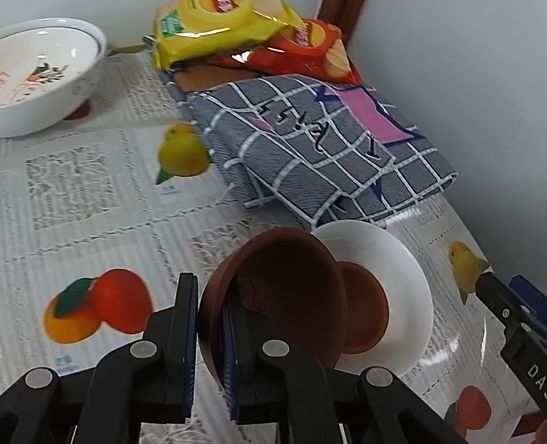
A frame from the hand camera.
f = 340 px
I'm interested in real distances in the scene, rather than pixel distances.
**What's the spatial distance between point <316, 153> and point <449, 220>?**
20.2 centimetres

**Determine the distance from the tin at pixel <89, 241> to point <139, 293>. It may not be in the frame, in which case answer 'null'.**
null

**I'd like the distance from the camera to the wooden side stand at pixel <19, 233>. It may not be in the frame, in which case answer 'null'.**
null

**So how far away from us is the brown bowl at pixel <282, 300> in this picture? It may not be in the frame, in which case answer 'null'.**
14.3 centimetres

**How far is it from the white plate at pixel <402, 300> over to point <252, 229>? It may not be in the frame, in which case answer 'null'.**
13.9 centimetres

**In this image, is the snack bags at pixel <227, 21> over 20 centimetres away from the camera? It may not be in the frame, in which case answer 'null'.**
yes

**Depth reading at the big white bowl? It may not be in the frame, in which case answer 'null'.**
28.7 centimetres

